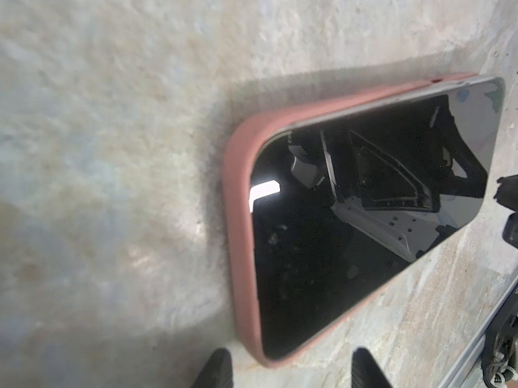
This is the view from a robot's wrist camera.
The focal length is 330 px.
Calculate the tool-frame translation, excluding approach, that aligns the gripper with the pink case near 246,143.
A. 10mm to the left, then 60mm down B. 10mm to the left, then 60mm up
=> B
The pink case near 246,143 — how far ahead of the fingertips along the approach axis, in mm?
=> 11mm
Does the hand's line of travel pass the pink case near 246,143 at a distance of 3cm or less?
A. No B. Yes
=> A
